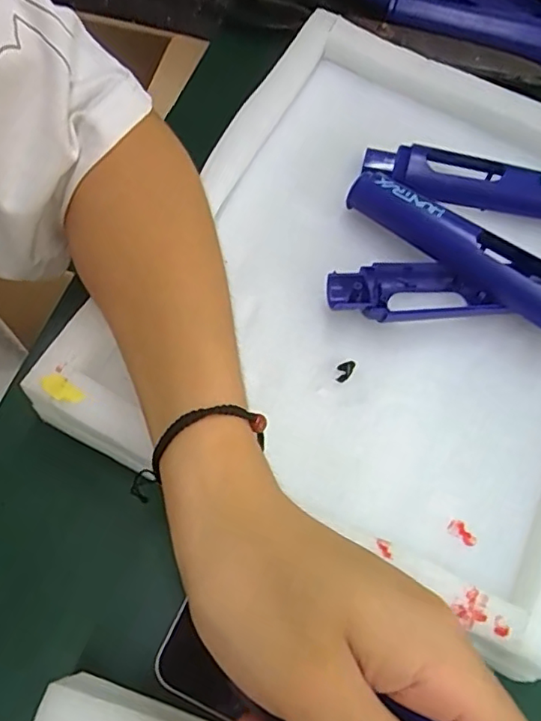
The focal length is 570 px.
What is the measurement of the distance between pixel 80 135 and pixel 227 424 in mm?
169

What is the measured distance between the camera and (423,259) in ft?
1.152

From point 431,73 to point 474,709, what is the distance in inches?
16.08

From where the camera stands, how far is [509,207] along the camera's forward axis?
0.383 m

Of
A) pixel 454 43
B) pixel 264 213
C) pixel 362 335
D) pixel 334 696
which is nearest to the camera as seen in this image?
pixel 334 696

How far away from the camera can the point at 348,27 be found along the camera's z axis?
0.430 meters

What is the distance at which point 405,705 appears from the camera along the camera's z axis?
0.546ft

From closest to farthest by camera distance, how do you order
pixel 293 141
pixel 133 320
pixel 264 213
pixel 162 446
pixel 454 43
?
1. pixel 162 446
2. pixel 133 320
3. pixel 264 213
4. pixel 293 141
5. pixel 454 43

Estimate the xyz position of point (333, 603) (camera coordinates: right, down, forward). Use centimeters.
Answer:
(1.9, 7.4, 16.9)

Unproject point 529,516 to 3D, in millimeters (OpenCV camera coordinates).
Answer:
(134, 81, 292)

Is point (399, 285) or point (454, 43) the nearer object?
point (399, 285)

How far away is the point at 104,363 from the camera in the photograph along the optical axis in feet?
0.968

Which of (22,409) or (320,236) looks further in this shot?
(320,236)

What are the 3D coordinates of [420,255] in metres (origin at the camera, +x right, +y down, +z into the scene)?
(0.092, -0.064, 0.352)

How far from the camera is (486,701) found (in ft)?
0.535

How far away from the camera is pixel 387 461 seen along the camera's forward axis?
0.313m

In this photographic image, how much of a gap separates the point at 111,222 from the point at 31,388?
92mm

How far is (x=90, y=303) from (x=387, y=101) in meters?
0.283

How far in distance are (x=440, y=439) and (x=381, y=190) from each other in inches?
6.20

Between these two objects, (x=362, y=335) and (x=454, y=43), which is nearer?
(x=362, y=335)

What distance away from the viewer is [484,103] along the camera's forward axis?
0.418 m

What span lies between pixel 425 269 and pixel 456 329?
4.1 cm

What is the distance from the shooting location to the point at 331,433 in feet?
1.041
